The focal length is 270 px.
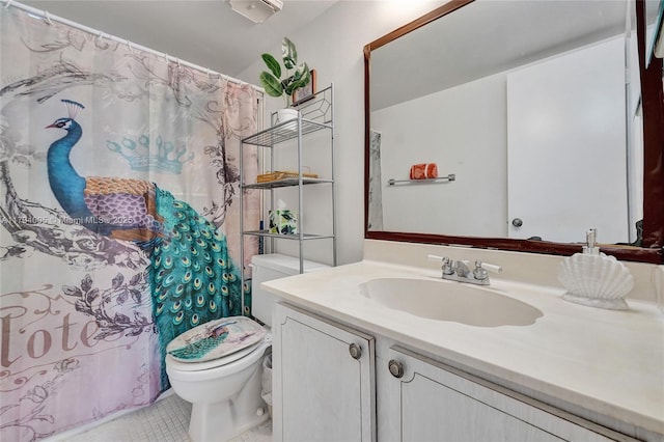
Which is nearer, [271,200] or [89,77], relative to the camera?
[89,77]

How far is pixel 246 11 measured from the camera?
1.39 m

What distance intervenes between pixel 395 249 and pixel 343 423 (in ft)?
2.20

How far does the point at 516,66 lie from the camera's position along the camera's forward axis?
0.90 metres

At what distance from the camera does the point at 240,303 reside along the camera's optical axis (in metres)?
1.80

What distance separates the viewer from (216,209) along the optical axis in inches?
67.7

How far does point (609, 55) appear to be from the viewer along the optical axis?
2.41 ft

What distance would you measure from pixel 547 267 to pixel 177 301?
68.8 inches

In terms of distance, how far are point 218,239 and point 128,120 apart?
801 mm

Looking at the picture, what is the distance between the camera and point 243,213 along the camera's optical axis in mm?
1819

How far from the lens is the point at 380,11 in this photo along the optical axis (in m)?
1.25

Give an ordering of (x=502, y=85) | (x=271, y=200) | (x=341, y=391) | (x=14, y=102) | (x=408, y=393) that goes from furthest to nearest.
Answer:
(x=271, y=200) > (x=14, y=102) > (x=502, y=85) > (x=341, y=391) > (x=408, y=393)

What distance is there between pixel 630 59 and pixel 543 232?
50cm

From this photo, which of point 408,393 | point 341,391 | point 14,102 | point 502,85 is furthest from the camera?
point 14,102

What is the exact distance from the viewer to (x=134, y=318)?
4.67 ft

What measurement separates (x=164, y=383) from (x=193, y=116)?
157cm

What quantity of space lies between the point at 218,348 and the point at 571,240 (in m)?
1.39

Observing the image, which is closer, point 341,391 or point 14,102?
point 341,391

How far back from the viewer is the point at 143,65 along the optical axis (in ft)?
4.81

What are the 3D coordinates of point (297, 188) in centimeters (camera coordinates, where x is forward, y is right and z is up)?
(166, -22, 20)

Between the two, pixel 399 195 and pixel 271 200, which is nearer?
pixel 399 195

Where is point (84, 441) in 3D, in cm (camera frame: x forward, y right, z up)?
(126, -117, -104)

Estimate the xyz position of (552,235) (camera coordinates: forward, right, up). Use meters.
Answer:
(0.81, 0.67, -0.04)
